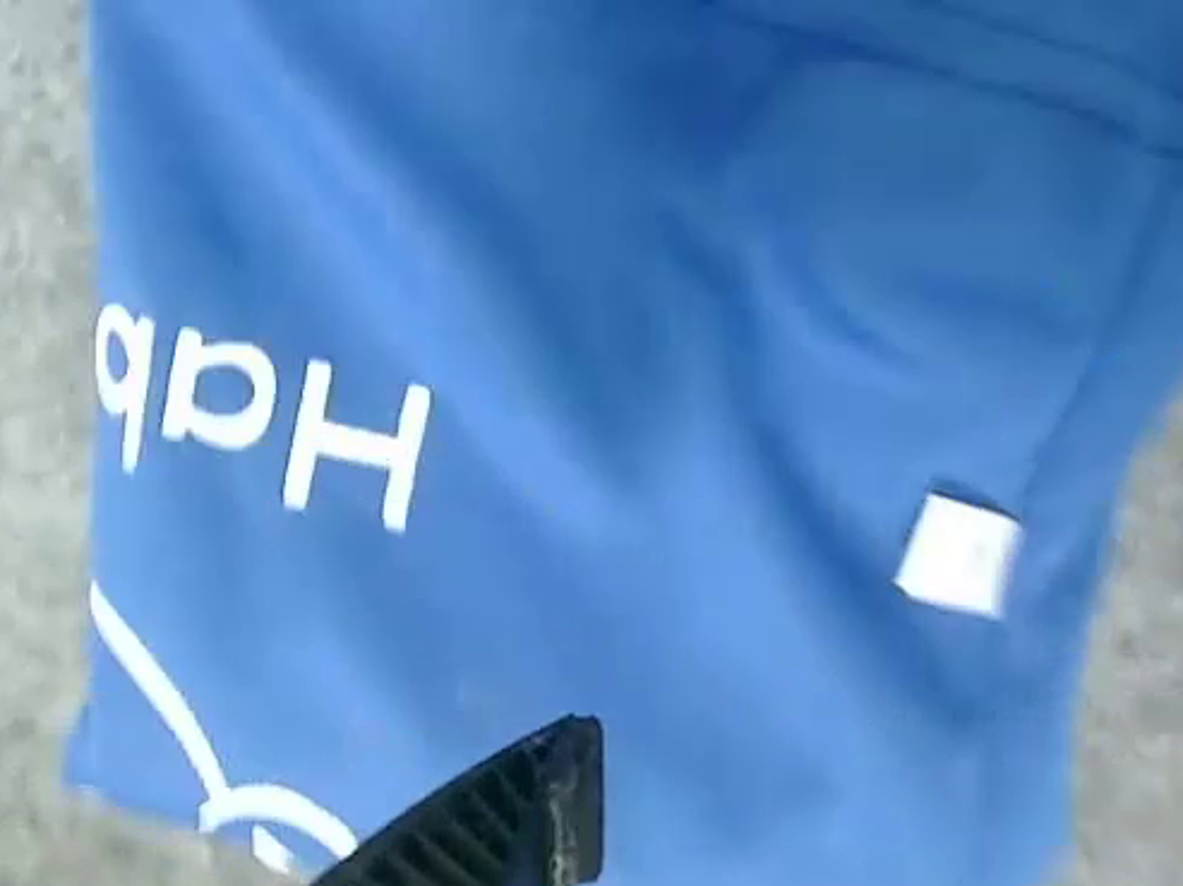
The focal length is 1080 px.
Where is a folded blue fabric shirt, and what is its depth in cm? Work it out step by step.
Location: (682, 409)
Edge pixels: (94, 476), (1113, 509)
Apparent size = √((1113 − 94)² + (509 − 476)²) = 1020 px
Real size ≈ 16.5 cm
Depth = focal length × real size ÷ apparent size = 1080 × 16.5 ÷ 1020 = 17.5 cm
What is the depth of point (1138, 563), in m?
0.176
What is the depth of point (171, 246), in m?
0.162
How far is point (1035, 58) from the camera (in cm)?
14.7
